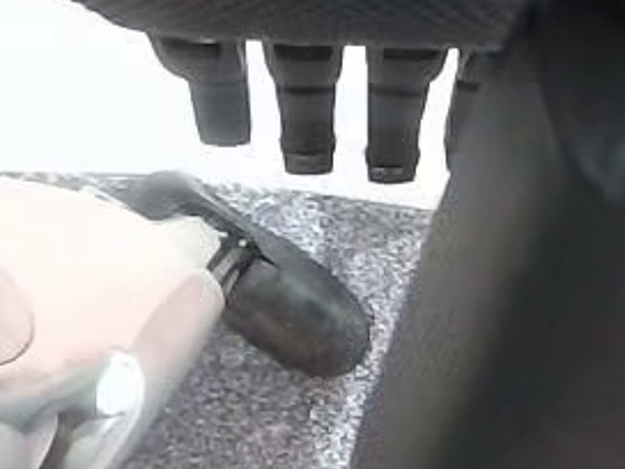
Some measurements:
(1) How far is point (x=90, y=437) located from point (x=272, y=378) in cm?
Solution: about 30.1 centimeters
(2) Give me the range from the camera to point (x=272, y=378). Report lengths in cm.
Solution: about 48.8 centimeters
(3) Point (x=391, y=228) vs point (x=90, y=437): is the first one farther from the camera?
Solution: yes
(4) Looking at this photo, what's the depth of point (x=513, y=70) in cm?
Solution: about 6.2 centimeters
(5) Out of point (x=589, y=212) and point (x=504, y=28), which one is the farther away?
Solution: point (x=504, y=28)
